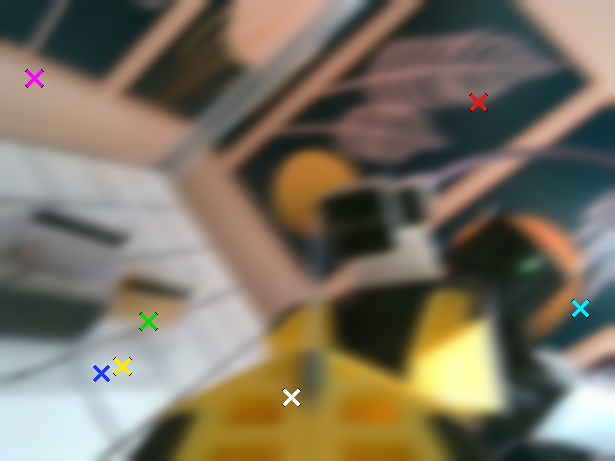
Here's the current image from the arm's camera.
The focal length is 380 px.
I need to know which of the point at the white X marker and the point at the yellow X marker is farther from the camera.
Probably the point at the yellow X marker.
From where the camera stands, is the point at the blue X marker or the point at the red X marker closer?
Pretty sure it's the point at the blue X marker.
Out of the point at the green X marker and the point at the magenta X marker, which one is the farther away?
Probably the point at the magenta X marker.
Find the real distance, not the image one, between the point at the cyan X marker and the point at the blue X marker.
It comes to 0.730 m.
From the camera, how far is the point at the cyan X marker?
Its depth is about 0.645 m.
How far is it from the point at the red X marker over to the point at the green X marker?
It comes to 0.651 m.
